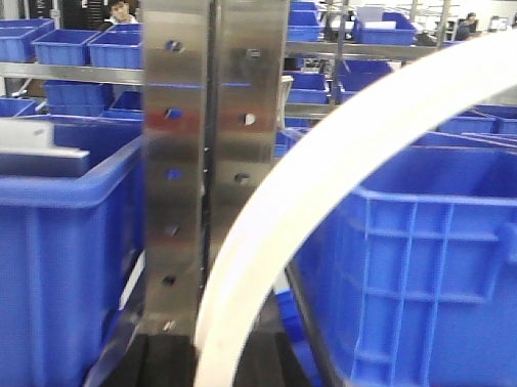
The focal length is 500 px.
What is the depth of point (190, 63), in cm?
39.1
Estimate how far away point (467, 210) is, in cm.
36.4
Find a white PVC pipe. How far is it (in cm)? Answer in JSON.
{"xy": [314, 174], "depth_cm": 9.0}
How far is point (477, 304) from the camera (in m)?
0.390
